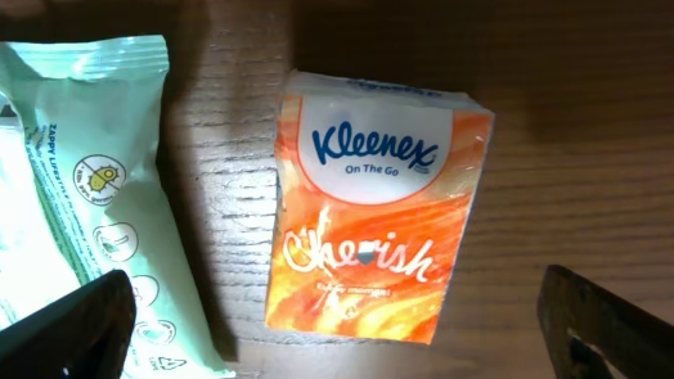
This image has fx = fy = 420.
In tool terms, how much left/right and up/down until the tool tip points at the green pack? Left by 75 millimetres / up by 12 millimetres.
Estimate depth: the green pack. 109 millimetres.
